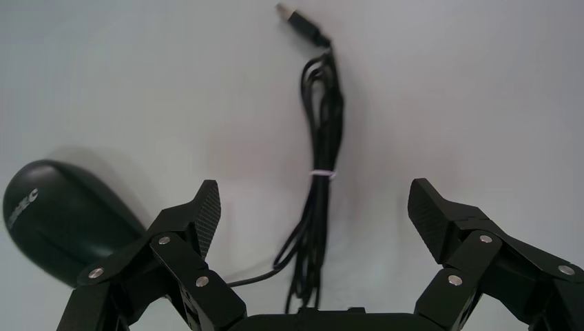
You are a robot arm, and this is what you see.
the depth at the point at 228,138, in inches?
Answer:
Approx. 7.6 inches
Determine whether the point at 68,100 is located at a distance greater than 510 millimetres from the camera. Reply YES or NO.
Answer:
NO
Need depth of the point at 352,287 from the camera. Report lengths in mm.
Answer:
Approx. 182 millimetres
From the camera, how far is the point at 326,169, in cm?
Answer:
Approx. 17.2 centimetres
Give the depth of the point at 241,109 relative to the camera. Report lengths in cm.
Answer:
Approx. 19.2 centimetres
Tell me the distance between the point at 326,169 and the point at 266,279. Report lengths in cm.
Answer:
Approx. 8.3 centimetres
